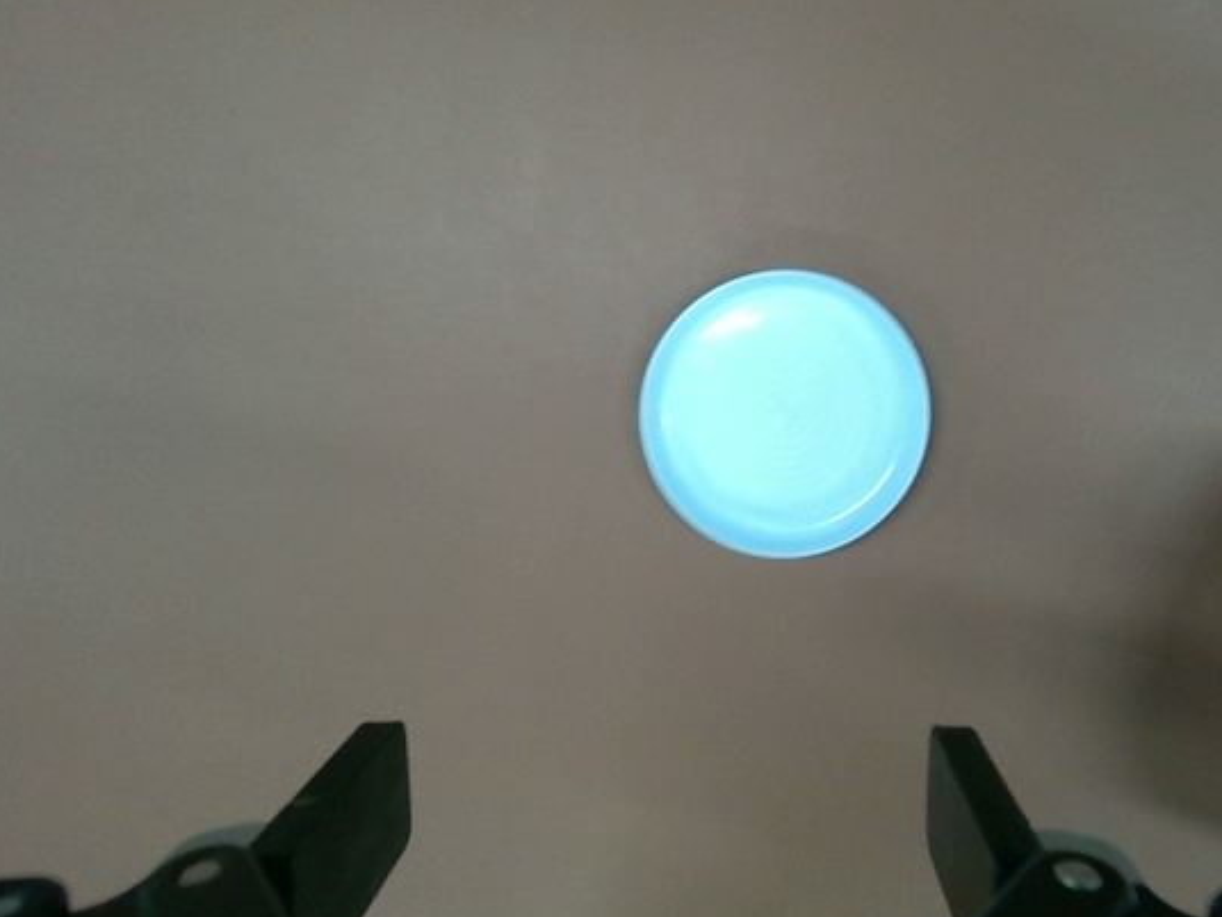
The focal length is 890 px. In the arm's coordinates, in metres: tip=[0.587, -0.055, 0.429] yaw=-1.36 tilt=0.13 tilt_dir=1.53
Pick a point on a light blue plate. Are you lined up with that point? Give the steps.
Light blue plate: at (785, 398)
Spot straight below the gripper: (787, 497)
Offset right in the picture: about 0.000 m
Offset up in the picture: about 0.066 m
Picture right, in the arm's axes = (cos(yaw), sin(yaw)) = (cos(-1.36), sin(-1.36)) = (0.209, -0.978)
Picture up, in the arm's axes = (-sin(yaw), cos(yaw)) = (0.978, 0.209)
Move = offset right * picture right + offset up * picture up = 0.000 * (0.209, -0.978) + 0.066 * (0.978, 0.209) = (0.065, 0.014) m
New position = tip + move = (0.587, -0.055) + (0.065, 0.014) = (0.652, -0.041) m
Distance to move = sqrt(0.065^2 + 0.014^2) = 0.066 m
Lined up (within 0.02 m)? 0.066 >= 0.02, so no
